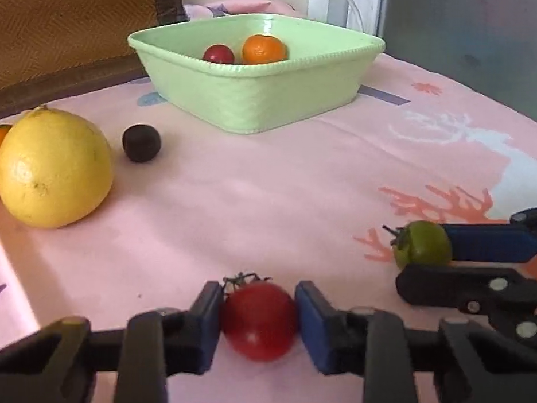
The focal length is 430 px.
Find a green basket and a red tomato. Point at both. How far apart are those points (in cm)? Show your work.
Green basket: at (255, 96), depth ≈ 26.8 cm
Red tomato: at (257, 326), depth ≈ 13.2 cm
Difference in the image plane ≈ 10.4 cm
Depth difference = 26.8 - 13.2 = 13.6 cm
Distance = √(difference in the image plane² + depth difference²) = √(10.4² + 13.6²) = 17.1 cm
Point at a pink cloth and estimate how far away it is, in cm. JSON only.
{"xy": [284, 193], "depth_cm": 23.6}
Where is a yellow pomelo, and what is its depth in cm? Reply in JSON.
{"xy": [54, 171], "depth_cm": 17.7}
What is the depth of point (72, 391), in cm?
7.0
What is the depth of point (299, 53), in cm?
40.7
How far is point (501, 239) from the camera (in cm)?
16.9
